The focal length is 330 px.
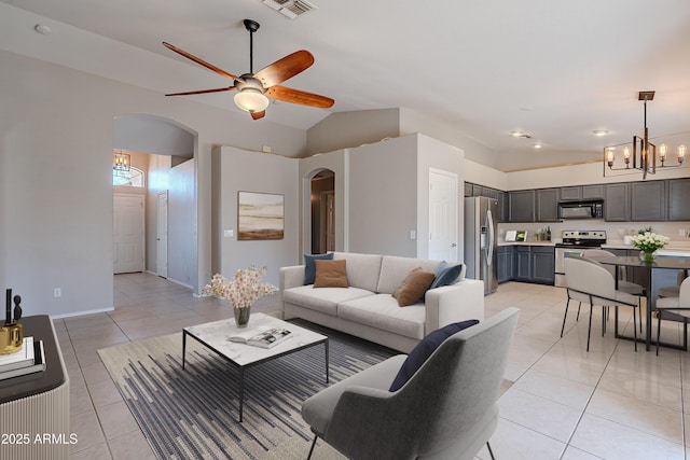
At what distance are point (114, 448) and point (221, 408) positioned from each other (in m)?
0.60

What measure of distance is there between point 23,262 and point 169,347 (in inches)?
101

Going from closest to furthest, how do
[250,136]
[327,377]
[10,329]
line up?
[10,329] → [327,377] → [250,136]

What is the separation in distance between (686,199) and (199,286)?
28.2 ft

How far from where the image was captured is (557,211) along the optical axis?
7113 millimetres

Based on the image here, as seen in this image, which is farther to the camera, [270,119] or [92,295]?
[270,119]

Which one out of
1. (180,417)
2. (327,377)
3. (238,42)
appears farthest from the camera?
(238,42)

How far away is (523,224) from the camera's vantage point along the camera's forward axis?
25.6ft

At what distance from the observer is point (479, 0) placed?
108 inches

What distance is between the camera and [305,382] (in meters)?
2.59

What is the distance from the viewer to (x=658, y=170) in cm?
591

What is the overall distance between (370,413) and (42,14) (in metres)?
5.25

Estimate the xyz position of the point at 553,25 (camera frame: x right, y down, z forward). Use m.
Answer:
(1.90, -1.87, 2.98)

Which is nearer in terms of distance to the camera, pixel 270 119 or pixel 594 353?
pixel 594 353

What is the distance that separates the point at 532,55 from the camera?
349cm

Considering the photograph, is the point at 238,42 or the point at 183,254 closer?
the point at 238,42

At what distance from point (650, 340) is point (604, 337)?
38 cm

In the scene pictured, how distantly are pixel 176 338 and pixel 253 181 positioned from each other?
332 cm

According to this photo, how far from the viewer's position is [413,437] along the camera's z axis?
1122 mm

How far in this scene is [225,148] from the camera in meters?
5.70

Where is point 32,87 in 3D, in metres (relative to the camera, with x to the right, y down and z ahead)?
(-3.95, -1.80, 4.13)

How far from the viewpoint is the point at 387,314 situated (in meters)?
3.04

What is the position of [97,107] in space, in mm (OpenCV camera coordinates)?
(-3500, -1739, 4617)
